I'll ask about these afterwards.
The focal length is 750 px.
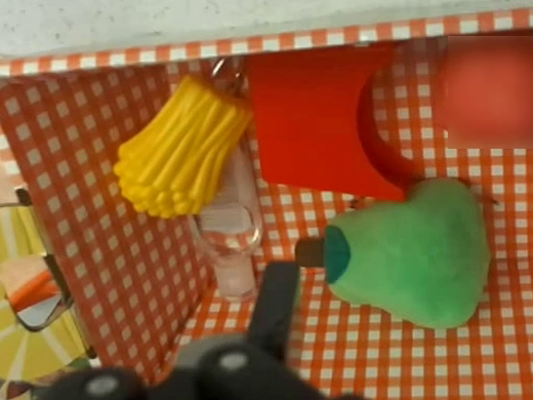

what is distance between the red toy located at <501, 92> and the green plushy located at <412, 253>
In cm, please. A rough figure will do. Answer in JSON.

{"estimate_cm": 8}

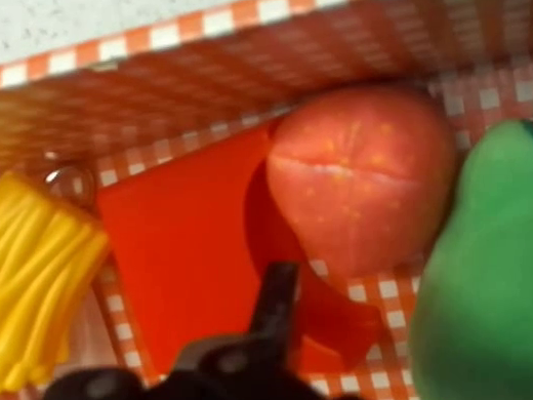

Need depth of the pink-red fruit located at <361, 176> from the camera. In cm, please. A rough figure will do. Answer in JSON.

{"estimate_cm": 19}

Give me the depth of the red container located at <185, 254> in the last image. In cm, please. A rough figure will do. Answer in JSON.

{"estimate_cm": 22}

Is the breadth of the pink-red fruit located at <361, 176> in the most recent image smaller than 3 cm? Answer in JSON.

{"estimate": false}

